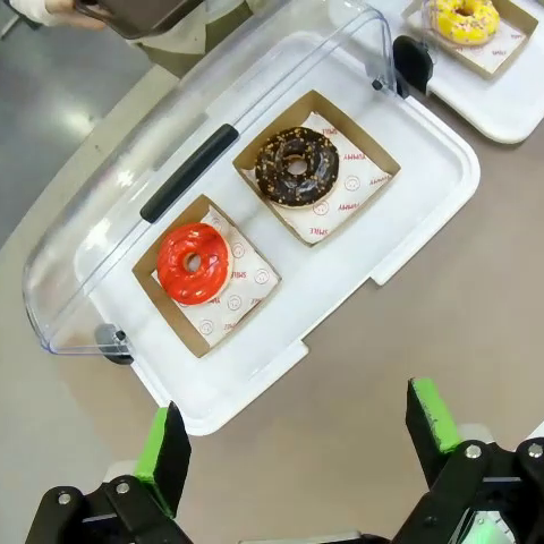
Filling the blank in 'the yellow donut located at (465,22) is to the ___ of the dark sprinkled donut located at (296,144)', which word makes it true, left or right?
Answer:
right
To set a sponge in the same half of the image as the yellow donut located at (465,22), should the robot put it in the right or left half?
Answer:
right
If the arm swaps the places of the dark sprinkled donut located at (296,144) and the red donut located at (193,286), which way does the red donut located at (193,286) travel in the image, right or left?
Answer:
right
